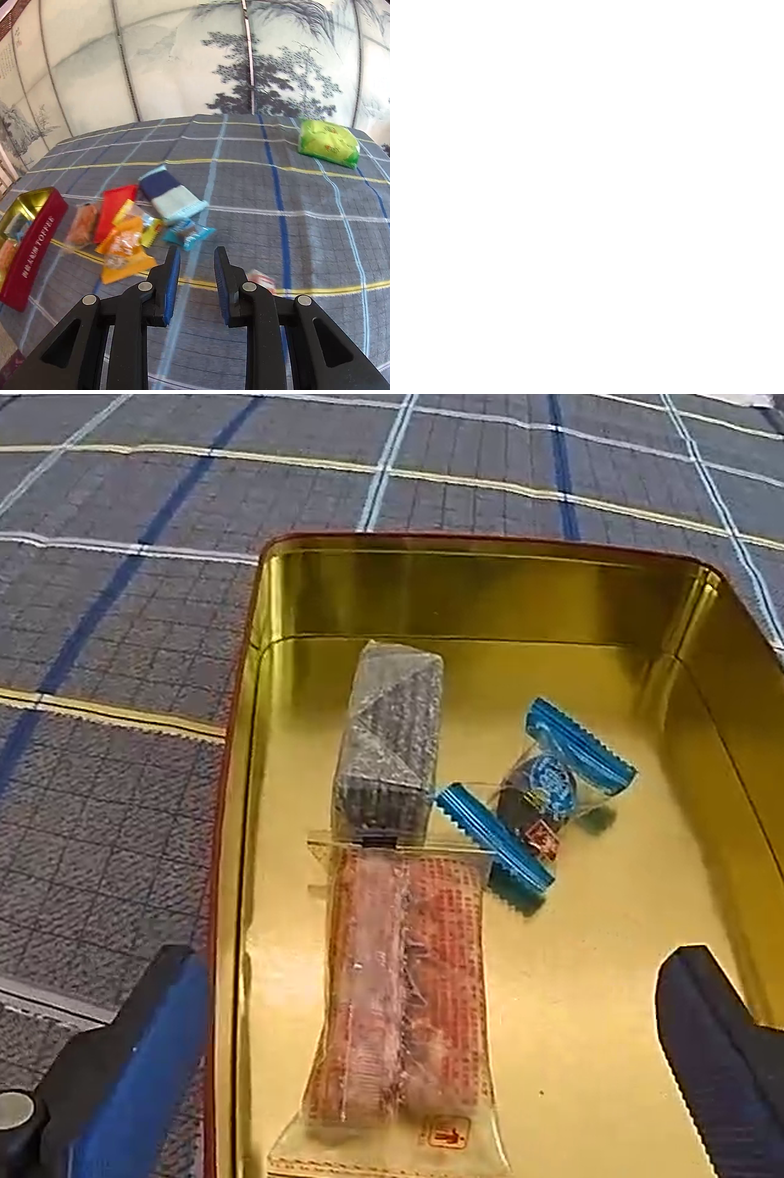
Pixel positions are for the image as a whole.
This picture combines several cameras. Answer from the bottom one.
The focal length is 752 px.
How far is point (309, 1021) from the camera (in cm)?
18.6
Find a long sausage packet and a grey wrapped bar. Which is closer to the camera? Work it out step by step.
Long sausage packet: pixel (400, 1002), depth ≈ 17.3 cm
Grey wrapped bar: pixel (390, 728), depth ≈ 21.1 cm
Depths: 17.3 < 21.1
Closer: long sausage packet
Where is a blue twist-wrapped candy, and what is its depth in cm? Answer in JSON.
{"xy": [540, 793], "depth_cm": 21.8}
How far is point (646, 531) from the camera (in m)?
0.388
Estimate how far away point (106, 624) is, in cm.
28.6
